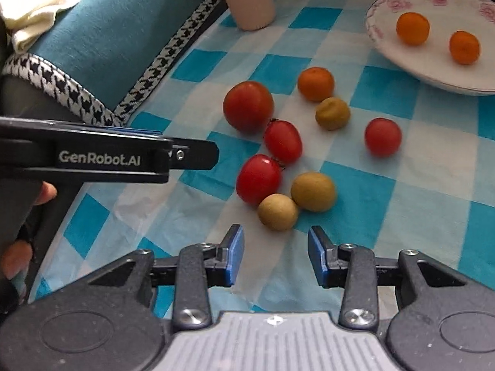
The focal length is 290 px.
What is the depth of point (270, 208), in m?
0.181
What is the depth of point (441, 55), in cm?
22.6
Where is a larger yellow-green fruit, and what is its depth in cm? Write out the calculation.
Position in the image: (313, 192)
Edge pixels: (290, 192), (336, 192)
Size in pixels = 336 - 290 = 46 px
Physical size ≈ 3.0 cm
Distance = focal length * physical size / size in pixels = 290 * 3.0 / 46 = 18.9 cm
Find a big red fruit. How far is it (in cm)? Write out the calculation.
Position in the image: (248, 106)
Edge pixels: (233, 127), (263, 85)
Size in pixels = sqrt((263 - 233)^2 + (127 - 85)^2) = 52 px
Physical size ≈ 4.2 cm
Distance = focal length * physical size / size in pixels = 290 * 4.2 / 52 = 23.4 cm
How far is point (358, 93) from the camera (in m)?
0.238
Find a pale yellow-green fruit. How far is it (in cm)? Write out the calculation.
Position in the image: (277, 211)
Edge pixels: (264, 198), (293, 227)
Size in pixels = sqrt((293 - 264)^2 + (227 - 198)^2) = 41 px
Physical size ≈ 2.6 cm
Distance = focal length * physical size / size in pixels = 290 * 2.6 / 41 = 18.4 cm
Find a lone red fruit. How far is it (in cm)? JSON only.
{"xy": [383, 136], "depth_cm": 18.6}
